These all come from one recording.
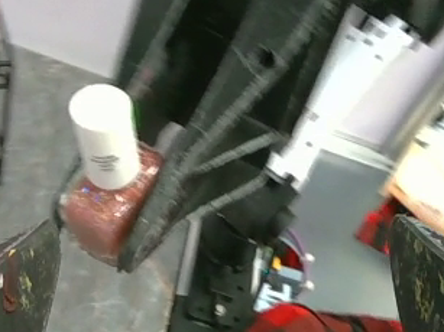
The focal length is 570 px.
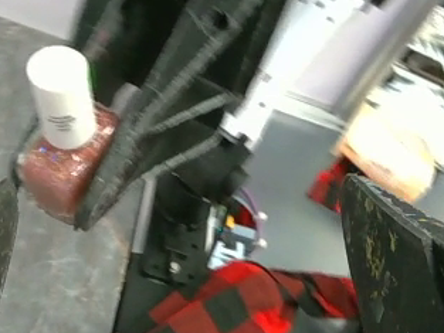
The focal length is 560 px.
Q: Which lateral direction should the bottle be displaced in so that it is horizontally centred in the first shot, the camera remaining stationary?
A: Right
